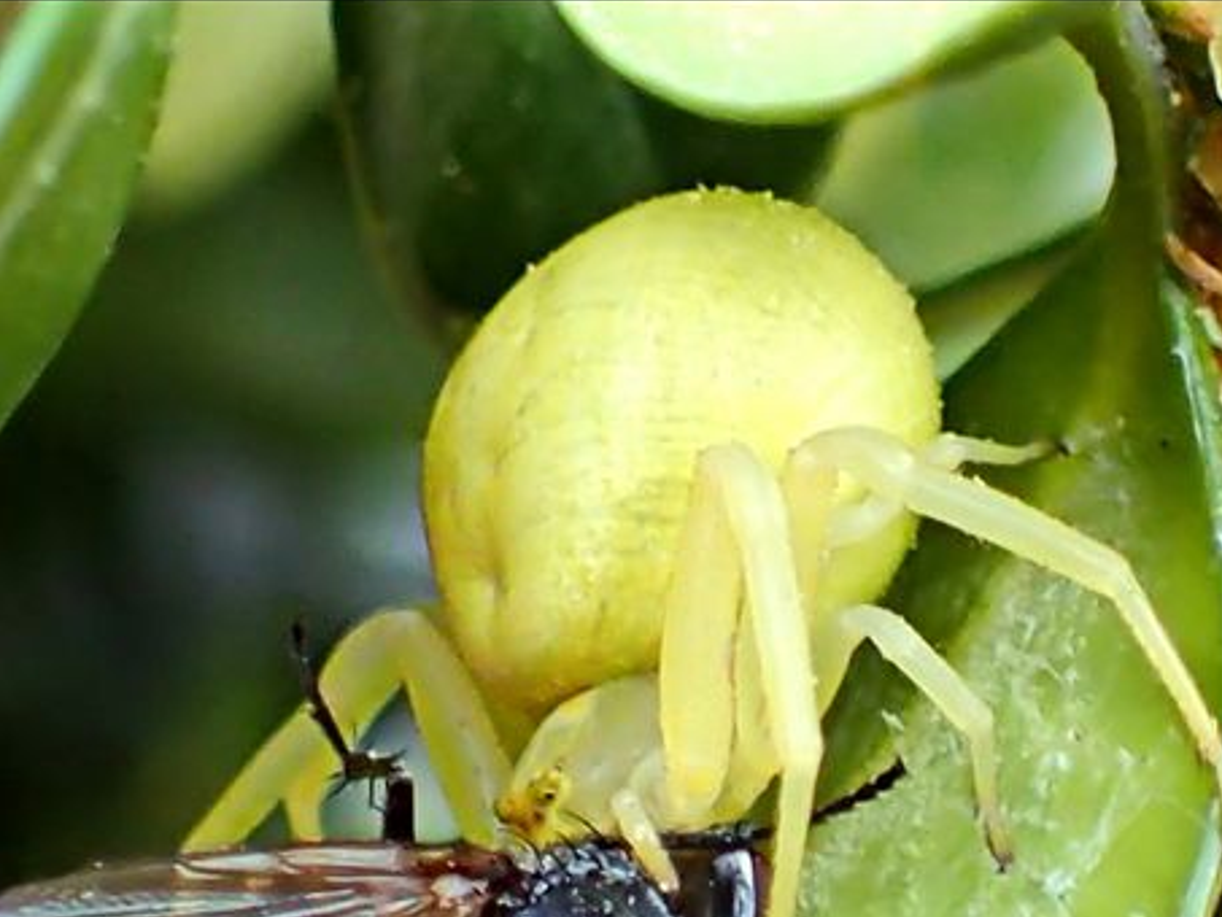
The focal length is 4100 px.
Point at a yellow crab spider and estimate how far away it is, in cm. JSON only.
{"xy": [683, 546], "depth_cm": 5.6}
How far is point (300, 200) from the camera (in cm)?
8.1
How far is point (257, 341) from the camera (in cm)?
8.2
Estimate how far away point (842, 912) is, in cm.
5.2
